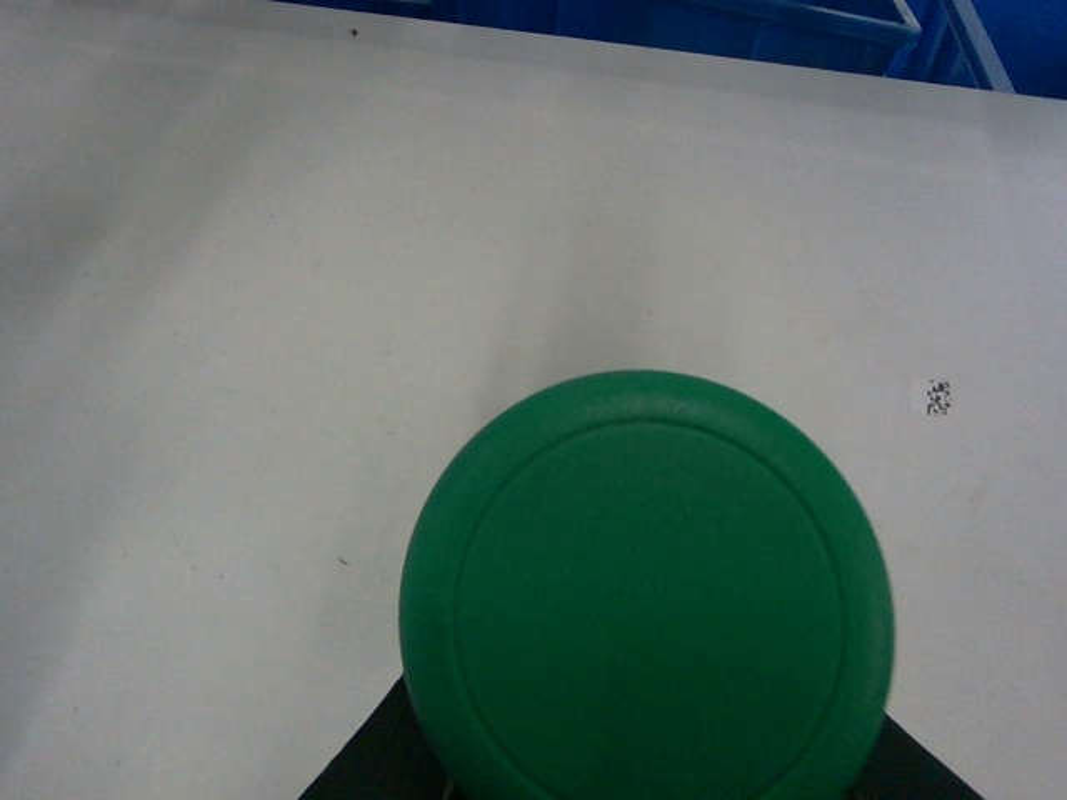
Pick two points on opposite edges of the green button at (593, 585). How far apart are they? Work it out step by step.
True span ≈ 4.8 cm
Endpoints: (402, 585), (889, 585)
Span in the image = 889 - 402 = 487 px
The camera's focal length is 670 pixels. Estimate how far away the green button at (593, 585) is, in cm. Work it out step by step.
Distance from the camera = focal length * true span / span in the image = 670 * 4.8 / 487 = 6.6 cm
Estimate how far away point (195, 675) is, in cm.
22.4
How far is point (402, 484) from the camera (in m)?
0.261
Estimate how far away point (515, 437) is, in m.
0.066
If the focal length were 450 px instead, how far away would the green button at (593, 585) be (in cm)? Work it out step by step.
Distance from the camera = focal length * true span / span in the image = 450 * 4.8 / 487 = 4.4 cm
